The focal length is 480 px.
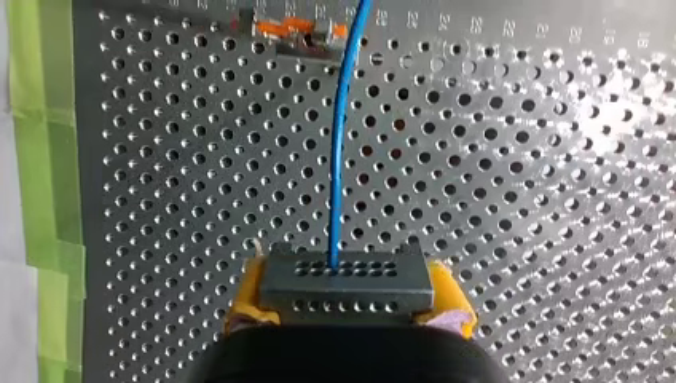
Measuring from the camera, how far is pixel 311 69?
12.65 inches

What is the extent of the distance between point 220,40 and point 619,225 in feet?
0.968

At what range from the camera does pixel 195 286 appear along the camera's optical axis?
37.7 centimetres

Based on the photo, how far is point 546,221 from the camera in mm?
327

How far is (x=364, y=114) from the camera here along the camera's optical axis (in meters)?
0.324

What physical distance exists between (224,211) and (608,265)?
27.3cm

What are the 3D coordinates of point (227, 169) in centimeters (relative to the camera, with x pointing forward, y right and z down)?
(34.7, -8.2, -2.5)

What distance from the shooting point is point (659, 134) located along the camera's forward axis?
0.999 feet

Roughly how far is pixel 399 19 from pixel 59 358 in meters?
0.383

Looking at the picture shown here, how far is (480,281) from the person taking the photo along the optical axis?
343mm

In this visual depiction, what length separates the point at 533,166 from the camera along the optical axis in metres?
0.319

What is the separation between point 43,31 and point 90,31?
0.117 feet

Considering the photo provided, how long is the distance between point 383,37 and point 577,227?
182 mm

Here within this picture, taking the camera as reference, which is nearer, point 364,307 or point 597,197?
point 364,307

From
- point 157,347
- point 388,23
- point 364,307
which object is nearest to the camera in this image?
point 364,307

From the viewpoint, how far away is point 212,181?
1.150 ft

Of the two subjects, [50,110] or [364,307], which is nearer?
[364,307]

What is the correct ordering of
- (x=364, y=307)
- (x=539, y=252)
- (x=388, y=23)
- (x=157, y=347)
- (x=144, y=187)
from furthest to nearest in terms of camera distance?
(x=157, y=347)
(x=144, y=187)
(x=539, y=252)
(x=388, y=23)
(x=364, y=307)

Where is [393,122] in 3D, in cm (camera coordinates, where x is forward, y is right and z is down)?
(32.4, 3.6, -5.6)

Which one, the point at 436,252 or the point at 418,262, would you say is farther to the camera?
the point at 436,252

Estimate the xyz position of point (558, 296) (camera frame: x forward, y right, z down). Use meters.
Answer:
(0.338, 0.154, 0.064)

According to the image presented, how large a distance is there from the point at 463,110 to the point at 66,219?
307 millimetres

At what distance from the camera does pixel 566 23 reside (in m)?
0.295
